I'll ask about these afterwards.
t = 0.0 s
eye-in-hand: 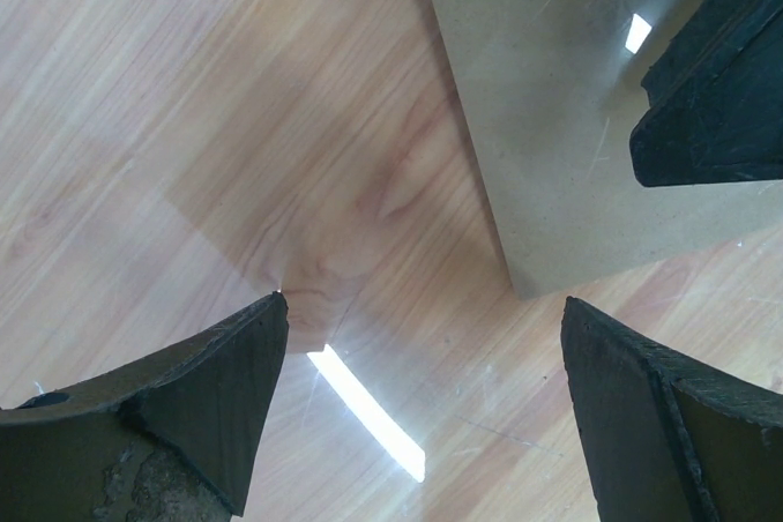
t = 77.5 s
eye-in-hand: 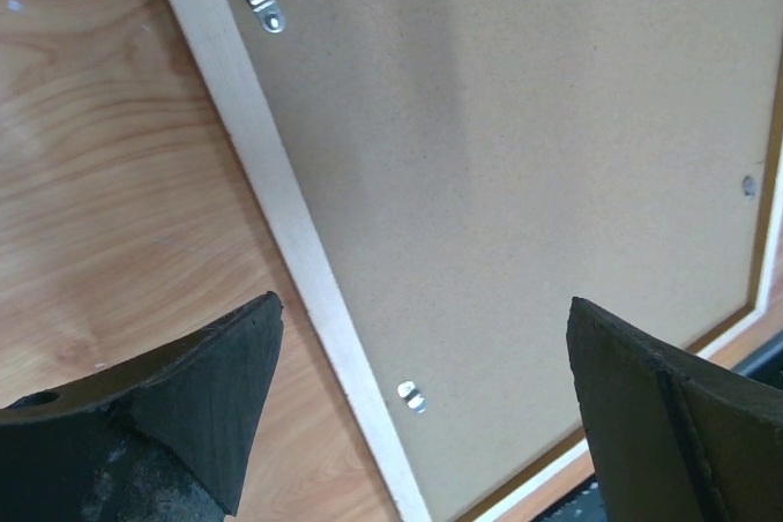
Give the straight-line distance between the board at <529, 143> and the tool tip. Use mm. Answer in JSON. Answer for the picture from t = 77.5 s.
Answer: {"answer_mm": 127}
